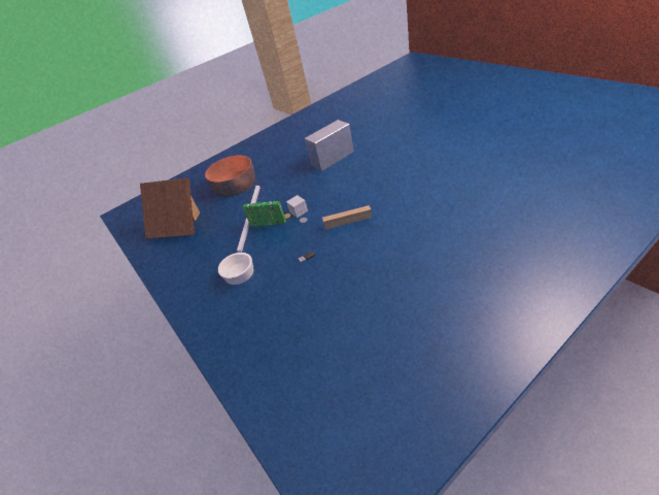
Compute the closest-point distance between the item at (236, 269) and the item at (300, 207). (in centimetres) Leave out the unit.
17
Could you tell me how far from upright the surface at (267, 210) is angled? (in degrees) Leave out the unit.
1
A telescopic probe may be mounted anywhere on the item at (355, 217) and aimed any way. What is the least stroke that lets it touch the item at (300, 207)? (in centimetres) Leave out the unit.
8
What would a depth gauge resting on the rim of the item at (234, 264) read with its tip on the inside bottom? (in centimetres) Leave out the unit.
2
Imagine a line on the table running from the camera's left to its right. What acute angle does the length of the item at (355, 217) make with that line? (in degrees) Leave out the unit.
9
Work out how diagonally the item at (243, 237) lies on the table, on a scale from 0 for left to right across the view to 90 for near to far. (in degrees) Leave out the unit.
88
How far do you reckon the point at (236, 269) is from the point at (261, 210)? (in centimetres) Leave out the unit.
16
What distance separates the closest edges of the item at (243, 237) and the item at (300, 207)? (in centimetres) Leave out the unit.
10
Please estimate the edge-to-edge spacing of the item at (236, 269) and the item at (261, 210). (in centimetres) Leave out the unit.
12
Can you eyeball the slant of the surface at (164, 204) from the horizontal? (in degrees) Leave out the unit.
51
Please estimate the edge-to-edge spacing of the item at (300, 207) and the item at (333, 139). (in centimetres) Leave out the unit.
16
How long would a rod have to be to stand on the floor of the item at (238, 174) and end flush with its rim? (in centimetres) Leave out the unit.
5
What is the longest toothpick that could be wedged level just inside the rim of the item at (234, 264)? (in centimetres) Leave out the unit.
7
